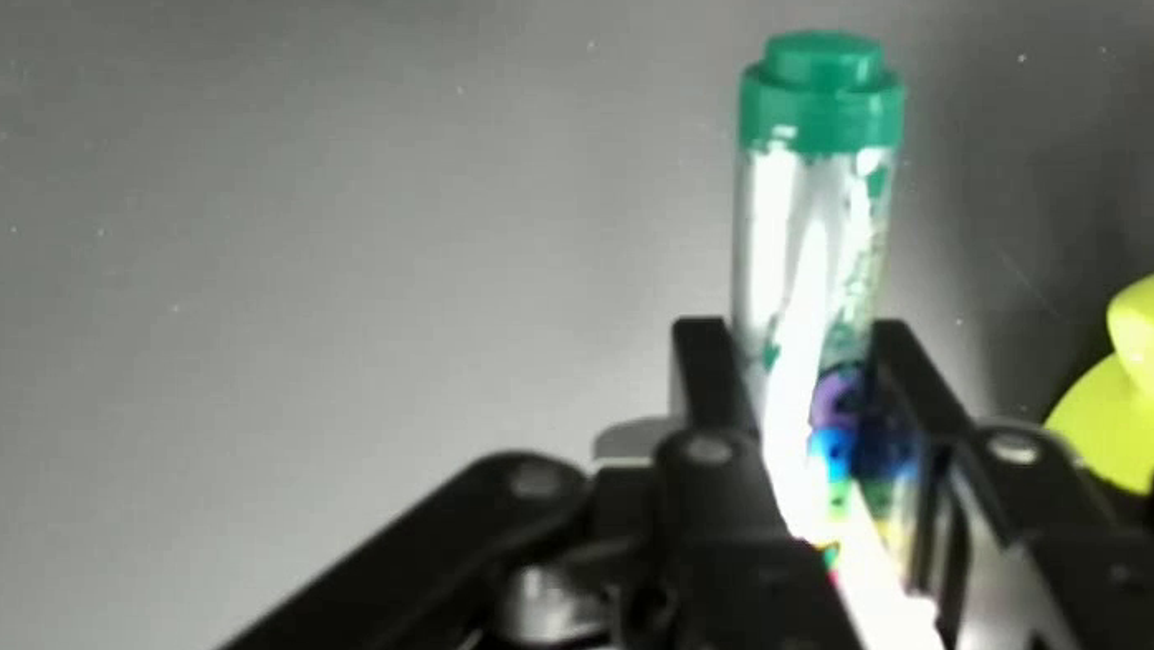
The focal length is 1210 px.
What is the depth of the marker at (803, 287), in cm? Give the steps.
Physical span ≈ 1.8 cm
Endpoints: (733, 282), (876, 294)
Span in pixels = √((876 − 733)² + (294 − 282)²) = 144 px
Depth = focal length × physical span / span in pixels = 1210 × 1.8 / 144 = 15.1 cm
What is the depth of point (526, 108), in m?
0.25
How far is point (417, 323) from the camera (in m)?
0.27
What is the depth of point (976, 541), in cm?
12.2
